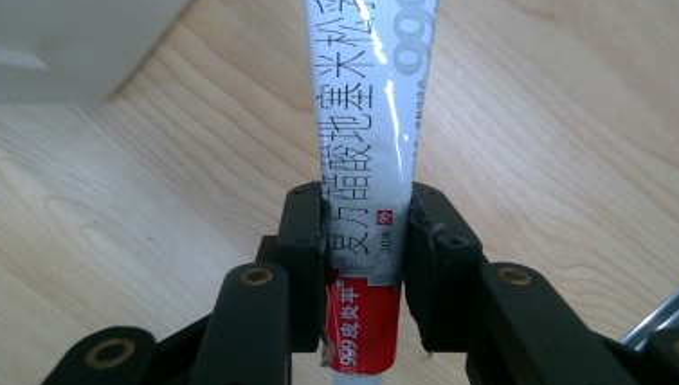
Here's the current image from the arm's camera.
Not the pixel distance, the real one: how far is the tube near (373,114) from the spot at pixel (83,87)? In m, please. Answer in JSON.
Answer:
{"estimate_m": 0.133}
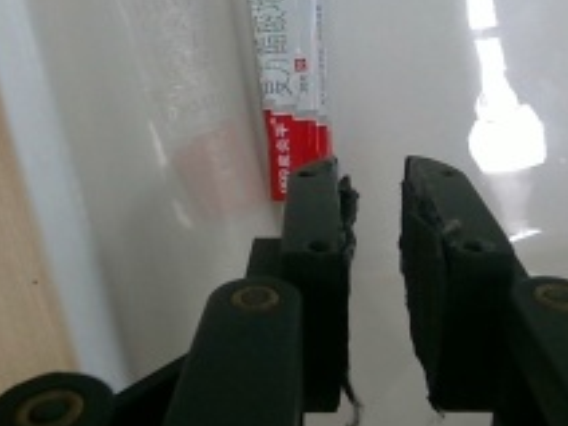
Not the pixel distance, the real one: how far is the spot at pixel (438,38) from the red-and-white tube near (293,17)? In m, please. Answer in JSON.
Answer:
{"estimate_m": 0.052}
